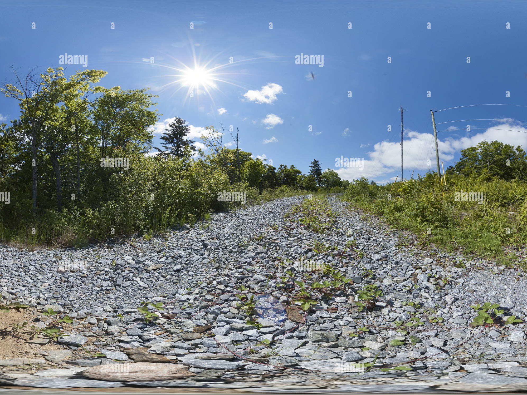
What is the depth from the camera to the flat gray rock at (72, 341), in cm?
355.9
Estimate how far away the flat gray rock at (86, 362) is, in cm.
291.0
